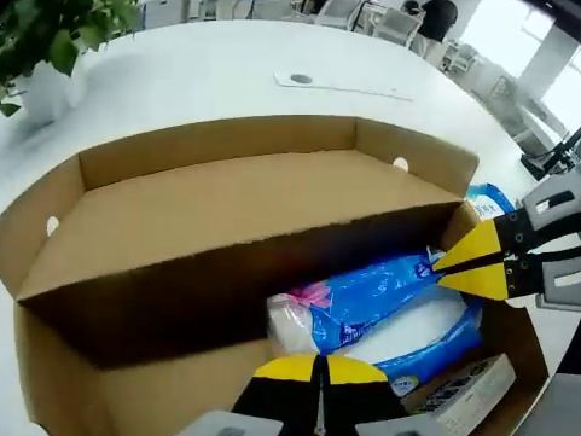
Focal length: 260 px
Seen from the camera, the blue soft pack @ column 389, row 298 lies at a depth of 13.1 centimeters.
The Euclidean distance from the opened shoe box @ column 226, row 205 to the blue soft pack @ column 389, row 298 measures 10.6 centimeters.
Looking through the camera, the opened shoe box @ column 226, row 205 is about 13.9 centimeters away.
